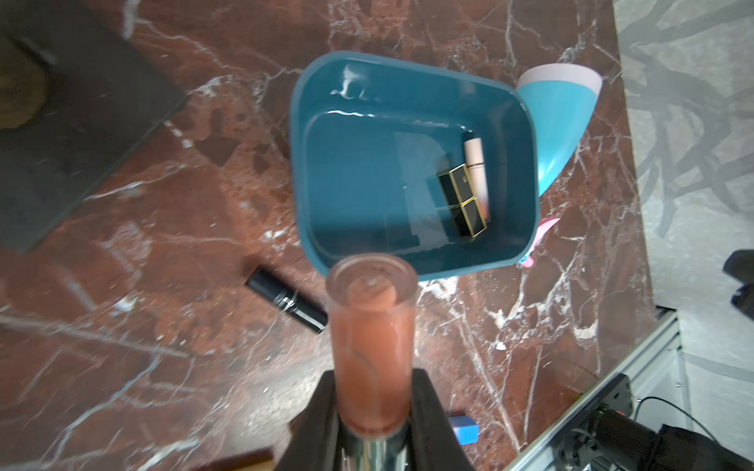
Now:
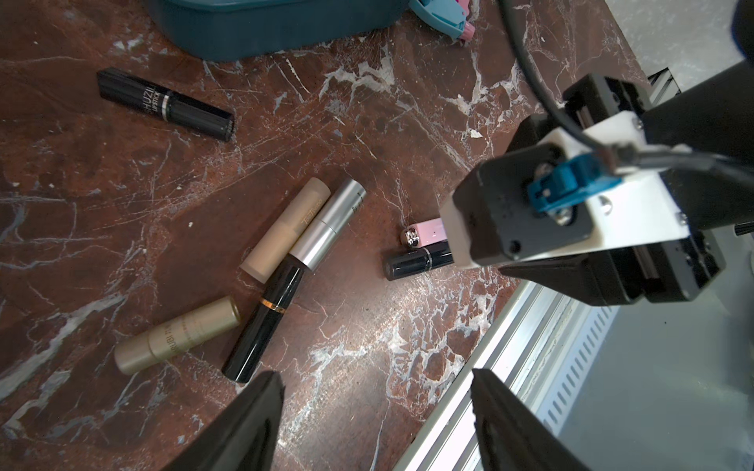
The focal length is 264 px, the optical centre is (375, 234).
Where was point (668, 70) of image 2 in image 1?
[676, 311]
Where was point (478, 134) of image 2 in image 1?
[503, 347]
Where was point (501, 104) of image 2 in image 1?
[530, 322]
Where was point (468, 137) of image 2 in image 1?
[494, 349]
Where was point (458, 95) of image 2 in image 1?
[499, 310]
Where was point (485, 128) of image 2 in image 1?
[509, 342]
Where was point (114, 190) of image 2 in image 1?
[222, 353]
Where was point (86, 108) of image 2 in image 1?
[227, 283]
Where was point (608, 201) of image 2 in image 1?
out of view
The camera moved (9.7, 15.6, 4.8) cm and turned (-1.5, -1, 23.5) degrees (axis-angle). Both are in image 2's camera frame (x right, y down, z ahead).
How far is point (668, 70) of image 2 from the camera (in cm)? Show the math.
Same point in image 1: (676, 311)
Lens distortion: small, but non-square pixels can throw off triangulation
Estimated depth ≈ 48.8 cm
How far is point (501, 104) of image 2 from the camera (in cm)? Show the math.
Same point in image 1: (530, 322)
Lens distortion: small, but non-square pixels can throw off triangulation
Estimated depth ≈ 31.7 cm
